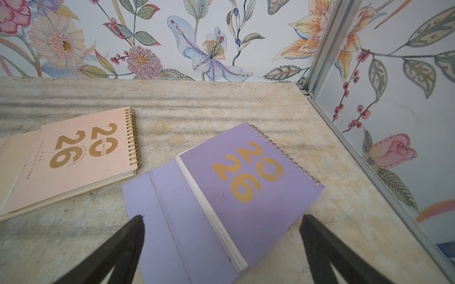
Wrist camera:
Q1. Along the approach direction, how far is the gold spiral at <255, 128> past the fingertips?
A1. 195 millimetres

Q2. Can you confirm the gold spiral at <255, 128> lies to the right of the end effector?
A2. yes

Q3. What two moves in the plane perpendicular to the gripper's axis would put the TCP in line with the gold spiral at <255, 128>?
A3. right 56 millimetres, down 26 millimetres

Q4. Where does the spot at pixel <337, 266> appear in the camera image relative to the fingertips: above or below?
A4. below

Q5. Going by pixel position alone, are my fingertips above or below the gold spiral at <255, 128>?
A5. below

